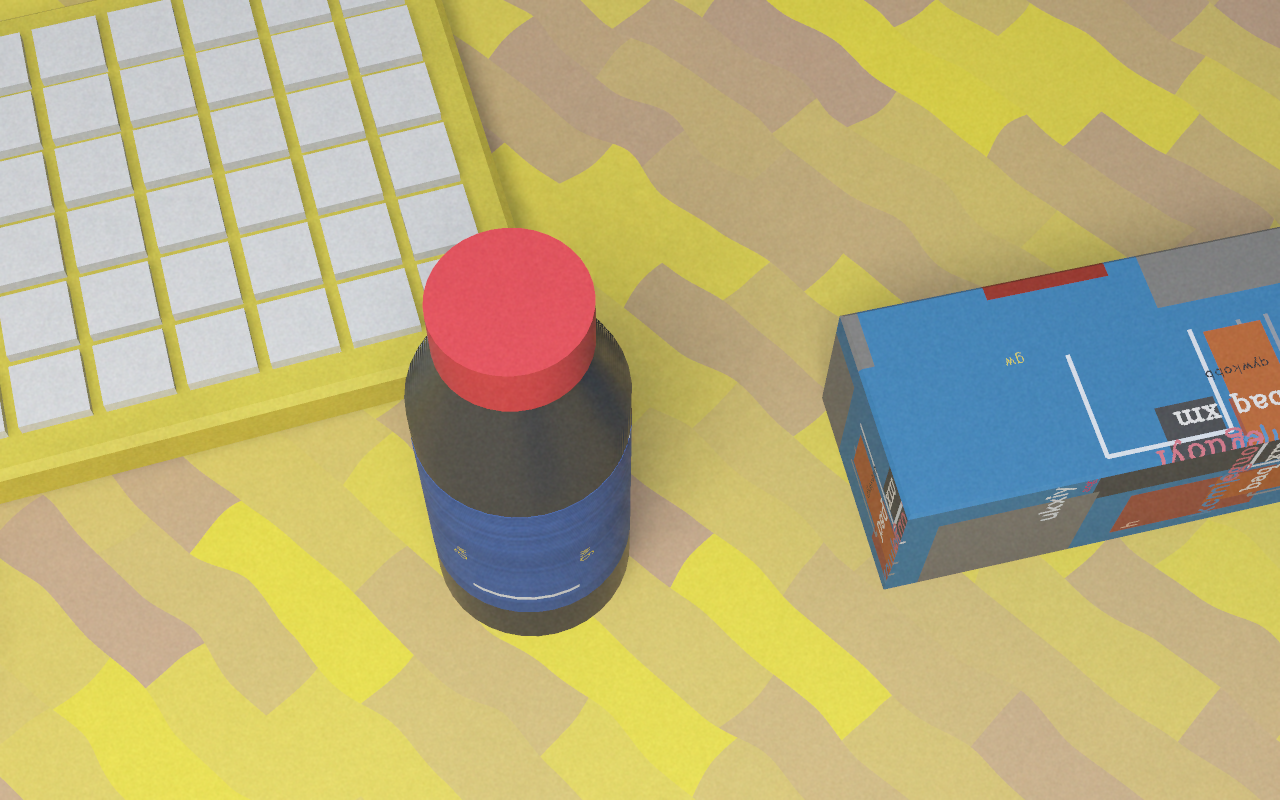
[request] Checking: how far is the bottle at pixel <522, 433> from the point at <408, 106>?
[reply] roughly 5.9 in
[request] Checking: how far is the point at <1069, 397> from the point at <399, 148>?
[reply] roughly 6.7 in
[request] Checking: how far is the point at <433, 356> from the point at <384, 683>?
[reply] roughly 4.1 in
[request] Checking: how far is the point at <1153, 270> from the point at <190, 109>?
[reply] roughly 9.1 in
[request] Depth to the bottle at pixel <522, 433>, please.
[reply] roughly 12.8 in
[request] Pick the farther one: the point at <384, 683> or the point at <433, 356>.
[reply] the point at <384, 683>
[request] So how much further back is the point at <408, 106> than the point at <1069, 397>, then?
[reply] roughly 2.4 in
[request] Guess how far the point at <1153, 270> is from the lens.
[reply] roughly 15.8 in
